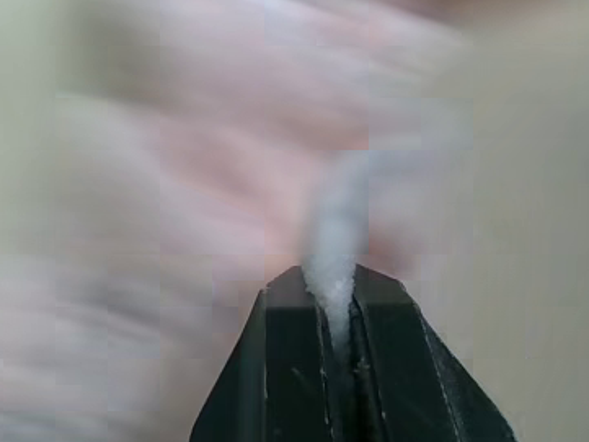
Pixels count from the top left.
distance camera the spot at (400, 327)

Its depth is about 7.2 cm.

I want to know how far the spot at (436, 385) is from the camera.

6.6 cm from the camera.

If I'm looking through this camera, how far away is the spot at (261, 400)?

Around 6.4 cm.

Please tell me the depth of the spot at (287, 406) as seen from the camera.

6.3 cm from the camera.

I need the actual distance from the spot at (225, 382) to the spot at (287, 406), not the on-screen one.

~1.0 cm

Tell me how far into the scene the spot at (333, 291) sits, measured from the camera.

The depth is 8.0 cm.

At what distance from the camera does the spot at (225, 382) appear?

I'd estimate 7.0 cm.

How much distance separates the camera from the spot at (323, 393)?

About 6.4 cm.

